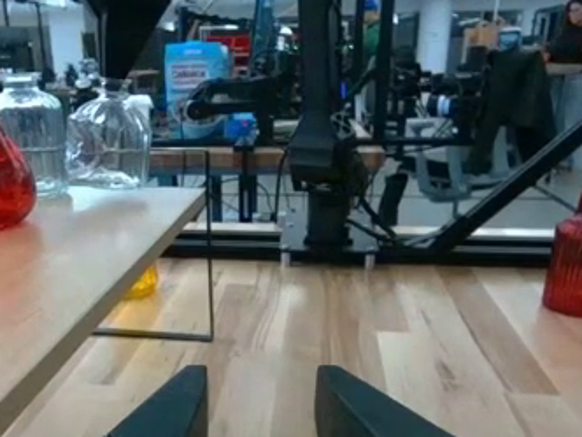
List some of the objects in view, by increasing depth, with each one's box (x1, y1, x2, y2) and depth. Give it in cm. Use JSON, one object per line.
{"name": "clear glass vase", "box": [67, 79, 151, 190], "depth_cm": 43.9}
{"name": "yellow glass vase", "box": [124, 263, 160, 300], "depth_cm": 67.5}
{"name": "blue container", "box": [165, 42, 231, 139], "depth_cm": 210.5}
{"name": "black jacket", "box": [465, 51, 556, 174], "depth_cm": 265.4}

